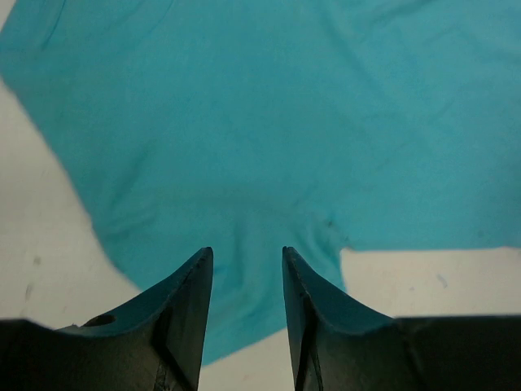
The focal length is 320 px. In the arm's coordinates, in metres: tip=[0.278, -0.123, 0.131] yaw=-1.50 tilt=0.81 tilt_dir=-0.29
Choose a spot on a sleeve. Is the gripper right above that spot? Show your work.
Sleeve: at (244, 244)
Spot straight below the gripper: (203, 215)
Offset right in the picture ~ 0.035 m
Offset up in the picture ~ -0.027 m
Picture right, in the arm's axes = (cos(yaw), sin(yaw)) = (cos(-1.50), sin(-1.50)) = (0.071, -0.997)
Picture up, in the arm's axes = (-sin(yaw), cos(yaw)) = (0.997, 0.071)
Move = offset right * picture right + offset up * picture up = 0.035 * (0.071, -0.997) + (-0.027) * (0.997, 0.071) = (-0.024, -0.037) m
Goal = tip + move = (0.278, -0.123) + (-0.024, -0.037) = (0.254, -0.160) m
Distance to move = sqrt((-0.024)**2 + (-0.037)**2) = 0.044 m
Lined up (within 0.02 m)? 0.044 >= 0.02, so no
